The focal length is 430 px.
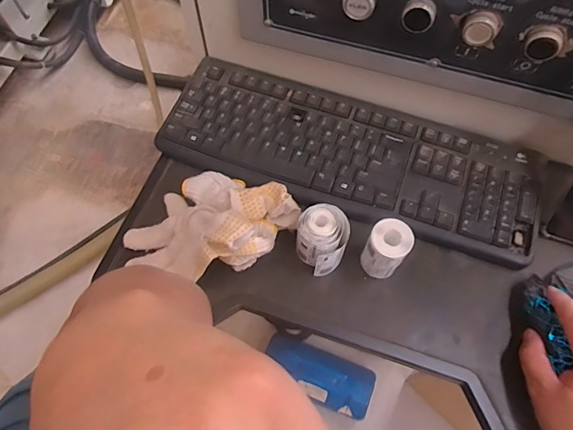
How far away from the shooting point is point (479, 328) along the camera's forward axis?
437 millimetres

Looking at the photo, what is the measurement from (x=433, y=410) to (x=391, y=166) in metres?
1.205

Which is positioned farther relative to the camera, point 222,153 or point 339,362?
point 339,362

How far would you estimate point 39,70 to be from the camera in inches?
76.75

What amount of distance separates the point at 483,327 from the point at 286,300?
20.3 centimetres

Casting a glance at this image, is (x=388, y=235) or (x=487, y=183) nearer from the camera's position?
(x=388, y=235)

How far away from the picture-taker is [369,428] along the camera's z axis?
1.383 metres

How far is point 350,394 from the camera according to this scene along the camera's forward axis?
52.00 inches

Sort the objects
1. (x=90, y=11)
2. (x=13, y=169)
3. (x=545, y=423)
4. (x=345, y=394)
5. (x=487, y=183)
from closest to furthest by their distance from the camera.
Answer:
(x=545, y=423) < (x=487, y=183) < (x=345, y=394) < (x=13, y=169) < (x=90, y=11)

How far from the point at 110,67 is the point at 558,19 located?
1999 millimetres

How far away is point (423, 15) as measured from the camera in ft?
1.264

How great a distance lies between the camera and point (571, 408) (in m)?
0.354

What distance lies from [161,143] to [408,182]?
293 millimetres

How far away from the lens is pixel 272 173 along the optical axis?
0.491 m

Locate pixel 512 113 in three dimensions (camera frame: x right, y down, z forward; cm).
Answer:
(25.4, -11.4, 47.9)

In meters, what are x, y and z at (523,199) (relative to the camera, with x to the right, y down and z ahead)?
(0.261, -0.018, 0.471)

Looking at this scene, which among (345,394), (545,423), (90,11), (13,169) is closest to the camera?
(545,423)

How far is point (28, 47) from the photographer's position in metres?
1.955

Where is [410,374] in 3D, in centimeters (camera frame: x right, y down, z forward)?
(41.5, 53.6, 143.4)

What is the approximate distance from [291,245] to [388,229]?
0.354 feet

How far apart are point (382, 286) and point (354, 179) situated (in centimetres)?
12.3

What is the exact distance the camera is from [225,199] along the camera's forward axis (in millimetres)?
435

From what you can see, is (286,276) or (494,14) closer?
(494,14)
